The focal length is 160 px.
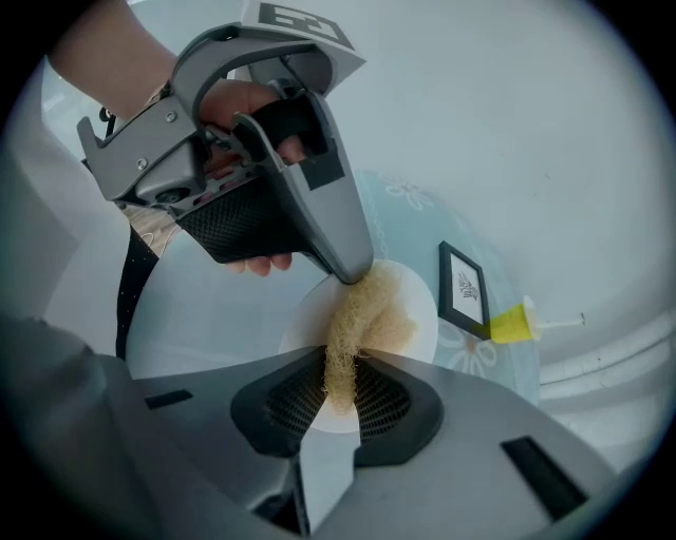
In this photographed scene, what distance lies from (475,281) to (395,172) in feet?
1.37

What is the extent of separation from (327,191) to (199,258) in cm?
18.1

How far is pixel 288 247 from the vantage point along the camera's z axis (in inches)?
3.81

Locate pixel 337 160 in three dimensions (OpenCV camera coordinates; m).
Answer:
(-0.001, -0.048, 0.062)

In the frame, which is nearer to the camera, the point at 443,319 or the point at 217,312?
the point at 217,312

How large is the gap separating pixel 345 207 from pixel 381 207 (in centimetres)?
24.8

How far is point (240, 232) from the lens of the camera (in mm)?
90

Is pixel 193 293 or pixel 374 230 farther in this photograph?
pixel 374 230

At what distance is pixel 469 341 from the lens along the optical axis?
0.618ft

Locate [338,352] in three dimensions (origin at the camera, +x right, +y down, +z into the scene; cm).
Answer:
(0.0, 5.1, 9.3)

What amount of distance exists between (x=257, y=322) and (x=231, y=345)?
3.2 cm

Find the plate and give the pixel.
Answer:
[418, 306]

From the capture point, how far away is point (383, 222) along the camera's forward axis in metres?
0.27

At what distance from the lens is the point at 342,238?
81mm

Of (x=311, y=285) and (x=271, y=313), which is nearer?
(x=271, y=313)

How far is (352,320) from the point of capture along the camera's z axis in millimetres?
103

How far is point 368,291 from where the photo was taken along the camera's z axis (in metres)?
0.11

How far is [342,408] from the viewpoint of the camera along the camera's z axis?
9.3 centimetres
